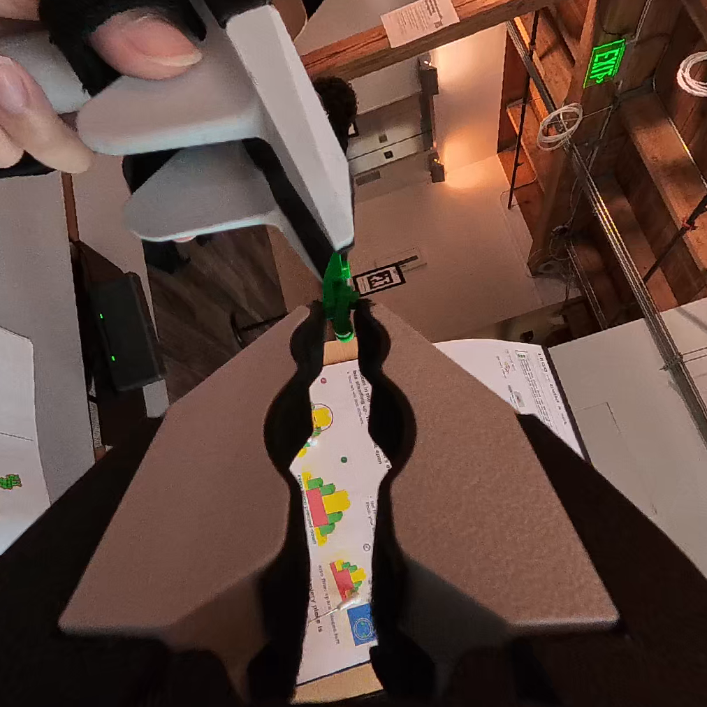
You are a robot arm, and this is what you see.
Farther one, the spot at pixel (52,473) or the spot at pixel (29,100)?
spot at pixel (52,473)

Along the viewing direction, how far away is the spot at pixel (353,378)? In mm, please. Just the number.
602

Tell me which of the spot at pixel (189,504) and the spot at pixel (173,130) sits nearer to the lens.
spot at pixel (189,504)

Work out how far the spot at pixel (520,357) is from the camera's viewpoint. In mm, please. Just the number.
699

From where this photo was taken, how far away is the spot at pixel (368,477)? In mm, please. Just the number.
563

